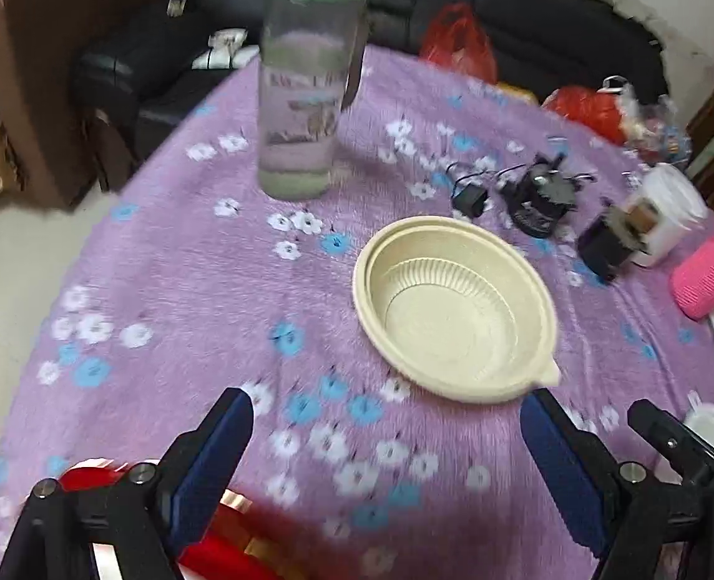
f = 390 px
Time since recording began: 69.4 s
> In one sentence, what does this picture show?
A two-fingered gripper is held over a table with an empty cream bowl, a tall clear container, some small black devices and other household items.
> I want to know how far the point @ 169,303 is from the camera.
roughly 25.8 centimetres
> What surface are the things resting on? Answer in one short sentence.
They are on a table covered with a purple cloth patterned with white and blue flowers.
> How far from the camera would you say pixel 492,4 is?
roughly 97.0 centimetres
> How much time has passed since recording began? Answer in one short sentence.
69.4 seconds have passed since recording began.
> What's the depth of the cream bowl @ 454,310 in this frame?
roughly 30.2 centimetres
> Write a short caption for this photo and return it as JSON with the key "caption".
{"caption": "A gripper reaching toward an empty cream bowl on a floral tablecloth"}
